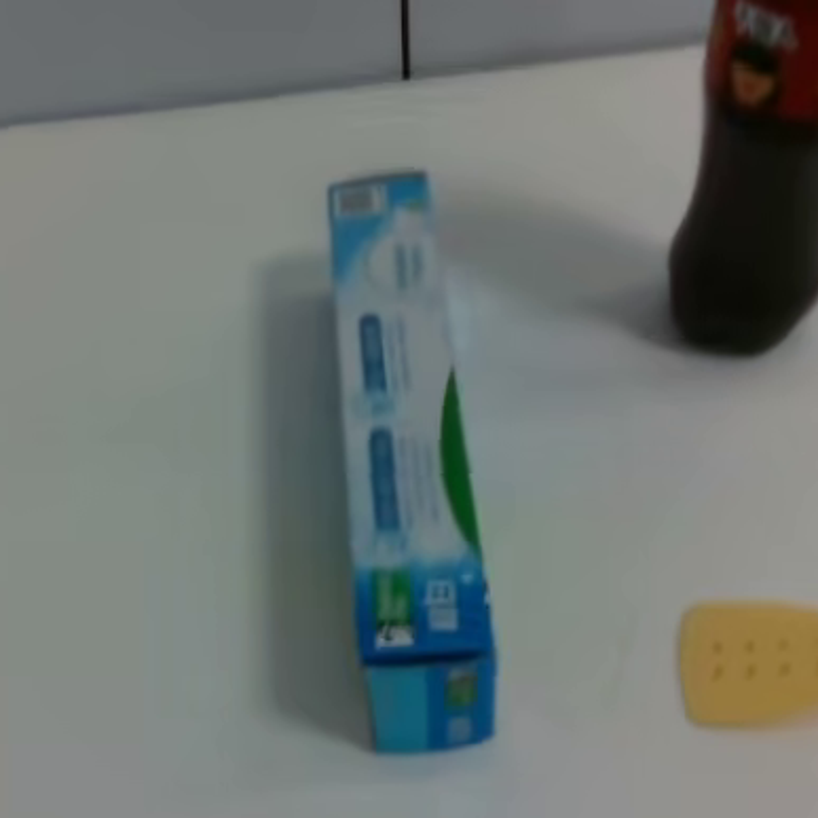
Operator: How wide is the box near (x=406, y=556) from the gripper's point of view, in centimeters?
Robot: 4.2 cm
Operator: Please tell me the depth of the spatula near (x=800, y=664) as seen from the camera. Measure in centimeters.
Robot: 45.1 cm
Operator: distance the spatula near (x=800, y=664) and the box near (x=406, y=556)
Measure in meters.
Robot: 0.148 m
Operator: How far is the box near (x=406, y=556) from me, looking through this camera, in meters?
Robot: 0.419 m
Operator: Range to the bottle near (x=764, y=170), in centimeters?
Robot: 47.4 cm
